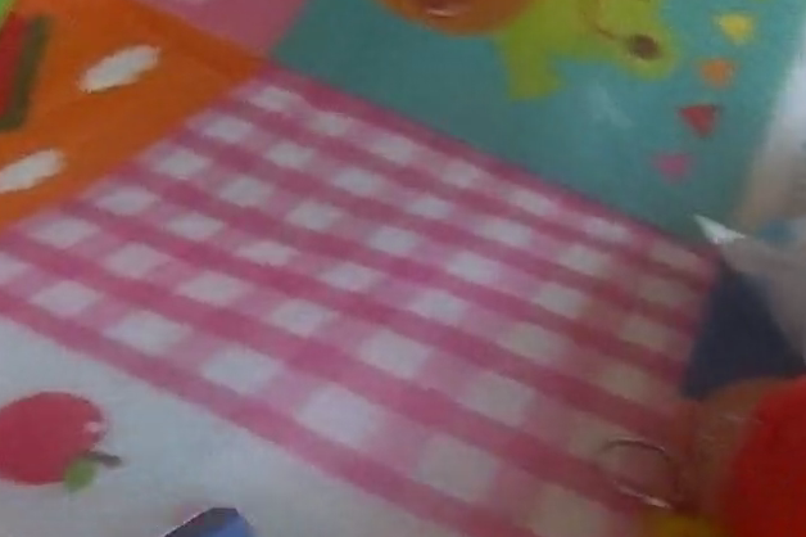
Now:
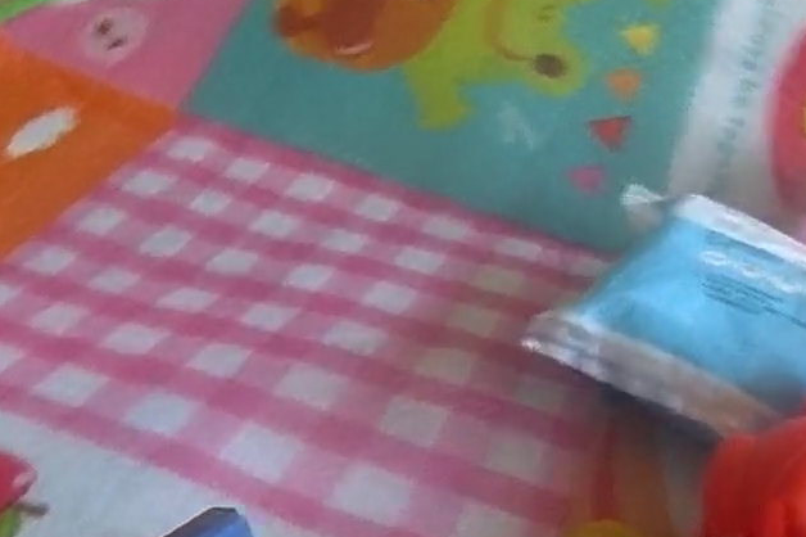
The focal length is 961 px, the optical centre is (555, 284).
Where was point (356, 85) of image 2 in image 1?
[446, 49]
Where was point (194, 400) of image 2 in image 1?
[274, 358]
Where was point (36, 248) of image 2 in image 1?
[112, 187]
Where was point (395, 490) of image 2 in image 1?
[480, 467]
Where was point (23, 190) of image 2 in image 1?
[100, 127]
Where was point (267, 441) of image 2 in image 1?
[350, 406]
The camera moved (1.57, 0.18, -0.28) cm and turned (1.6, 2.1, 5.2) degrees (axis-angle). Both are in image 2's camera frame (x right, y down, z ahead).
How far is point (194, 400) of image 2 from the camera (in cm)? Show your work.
Match in image 1: (274, 358)
Lens distortion: too large to triangulate
Estimated depth ≈ 22.8 cm
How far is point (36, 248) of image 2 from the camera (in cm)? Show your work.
Match in image 1: (112, 187)
Lens distortion: too large to triangulate
Estimated depth ≈ 28.3 cm
